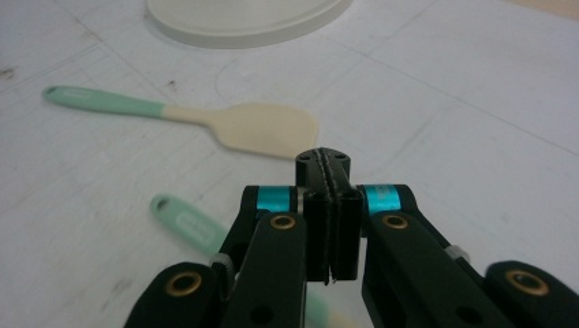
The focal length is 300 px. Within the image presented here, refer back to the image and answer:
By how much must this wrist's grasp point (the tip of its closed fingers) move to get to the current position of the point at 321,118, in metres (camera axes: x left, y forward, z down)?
(-0.011, 0.077, -0.035)

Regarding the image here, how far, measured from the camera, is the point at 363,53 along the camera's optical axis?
223 mm

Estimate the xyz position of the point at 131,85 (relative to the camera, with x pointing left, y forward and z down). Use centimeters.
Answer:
(12.1, 22.5, -5.9)

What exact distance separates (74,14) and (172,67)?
16.1 cm

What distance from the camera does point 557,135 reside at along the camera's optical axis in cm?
16.7

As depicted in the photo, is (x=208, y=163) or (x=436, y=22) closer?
(x=208, y=163)

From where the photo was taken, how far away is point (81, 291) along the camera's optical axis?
0.458 feet

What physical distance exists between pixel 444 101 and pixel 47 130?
0.268 m

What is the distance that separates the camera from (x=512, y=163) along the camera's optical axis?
159 mm

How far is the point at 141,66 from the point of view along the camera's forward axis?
238 mm

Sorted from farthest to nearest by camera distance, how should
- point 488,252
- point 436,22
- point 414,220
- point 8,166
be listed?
point 436,22 → point 8,166 → point 488,252 → point 414,220

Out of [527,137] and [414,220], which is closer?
[414,220]

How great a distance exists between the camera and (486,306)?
4.7cm

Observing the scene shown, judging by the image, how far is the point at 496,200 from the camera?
5.83 inches

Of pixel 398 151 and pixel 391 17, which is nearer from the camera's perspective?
pixel 398 151

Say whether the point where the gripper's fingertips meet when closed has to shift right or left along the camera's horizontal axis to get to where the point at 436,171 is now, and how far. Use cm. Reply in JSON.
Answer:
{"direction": "right", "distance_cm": 7.0}

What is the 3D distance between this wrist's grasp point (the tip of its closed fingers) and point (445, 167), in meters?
0.090

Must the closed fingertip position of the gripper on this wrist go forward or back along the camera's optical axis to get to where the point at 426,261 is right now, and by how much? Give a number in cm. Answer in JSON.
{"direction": "back", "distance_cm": 5.4}

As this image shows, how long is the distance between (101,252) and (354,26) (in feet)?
0.774

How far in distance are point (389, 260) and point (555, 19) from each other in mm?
278

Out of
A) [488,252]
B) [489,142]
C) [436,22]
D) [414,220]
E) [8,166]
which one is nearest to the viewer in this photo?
[414,220]

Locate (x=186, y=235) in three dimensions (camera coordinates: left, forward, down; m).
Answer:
(0.053, 0.151, 0.037)

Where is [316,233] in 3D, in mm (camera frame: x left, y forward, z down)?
(-7, 80, 19)

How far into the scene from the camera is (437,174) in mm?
159

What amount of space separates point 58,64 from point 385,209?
0.970ft

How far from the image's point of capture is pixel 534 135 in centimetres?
16.8

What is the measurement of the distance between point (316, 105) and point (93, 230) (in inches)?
5.81
